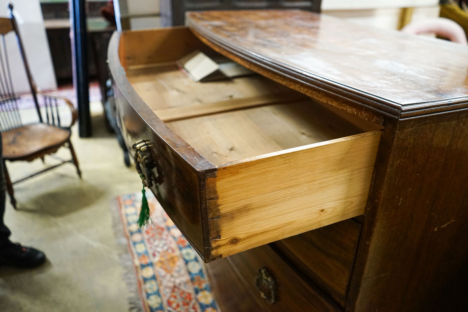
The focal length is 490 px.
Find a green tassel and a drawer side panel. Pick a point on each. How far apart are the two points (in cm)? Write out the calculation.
Green tassel: pixel (144, 211), depth ≈ 104.3 cm
Drawer side panel: pixel (292, 192), depth ≈ 85.0 cm
Offset across the image ≈ 29.7 cm
Depth offset = 104.3 - 85.0 = 19.3 cm
Distance = √(offset across the image² + depth offset²) = √(29.7² + 19.3²) = 35.4 cm
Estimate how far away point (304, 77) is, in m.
0.969
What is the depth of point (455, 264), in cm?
110.4
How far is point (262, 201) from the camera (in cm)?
83.0
